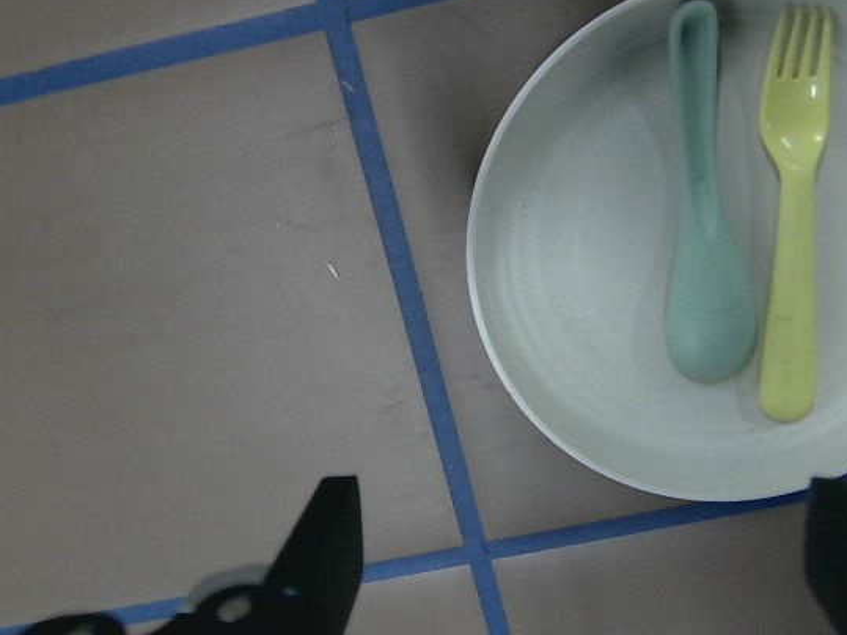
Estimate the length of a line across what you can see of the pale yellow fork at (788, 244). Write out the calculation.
Physical span ≈ 15.7 cm
Edge pixels: (780, 420), (799, 9)
Apparent span = √((799 - 780)² + (420 - 9)²) = 411 px
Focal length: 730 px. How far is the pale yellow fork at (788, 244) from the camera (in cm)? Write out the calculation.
Depth = focal length × physical span / apparent span = 730 × 15.7 / 411 = 27.9 cm
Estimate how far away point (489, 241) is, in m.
0.278
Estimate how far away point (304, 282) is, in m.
0.299
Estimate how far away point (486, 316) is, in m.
0.275
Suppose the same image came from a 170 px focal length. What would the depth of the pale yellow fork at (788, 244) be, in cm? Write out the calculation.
Depth = focal length × physical span / apparent span = 170 × 15.7 / 411 = 6.5 cm
